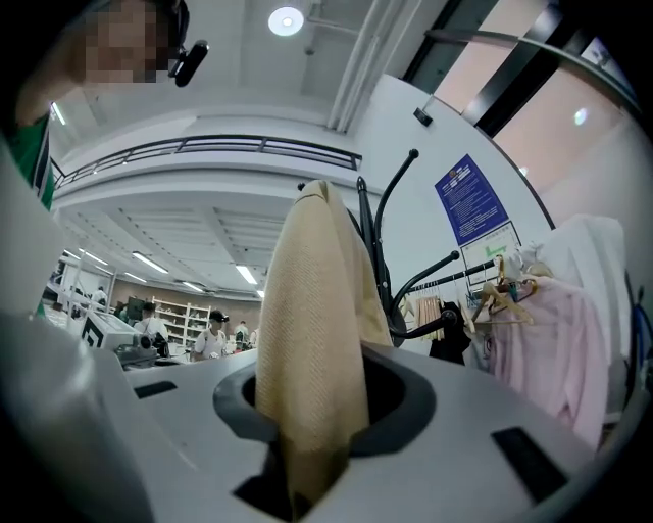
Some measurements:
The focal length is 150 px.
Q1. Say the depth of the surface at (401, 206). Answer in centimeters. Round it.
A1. Depth: 119 centimeters.

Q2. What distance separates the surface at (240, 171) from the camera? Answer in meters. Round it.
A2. About 1.19 meters.

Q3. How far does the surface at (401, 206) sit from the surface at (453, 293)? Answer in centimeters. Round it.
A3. Estimated: 87 centimeters.

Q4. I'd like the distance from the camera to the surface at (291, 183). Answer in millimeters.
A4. The depth is 1288 millimeters.

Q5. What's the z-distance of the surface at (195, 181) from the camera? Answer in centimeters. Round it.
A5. About 105 centimeters.

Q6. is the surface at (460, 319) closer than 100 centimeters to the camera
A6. Yes.

